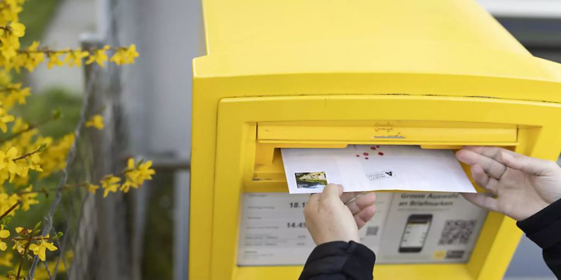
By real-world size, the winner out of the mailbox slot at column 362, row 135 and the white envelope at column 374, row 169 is the mailbox slot.
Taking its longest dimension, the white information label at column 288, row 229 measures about 19cm.
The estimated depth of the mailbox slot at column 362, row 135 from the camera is 93cm.
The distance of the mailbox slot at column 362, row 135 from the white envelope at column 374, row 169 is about 6cm.
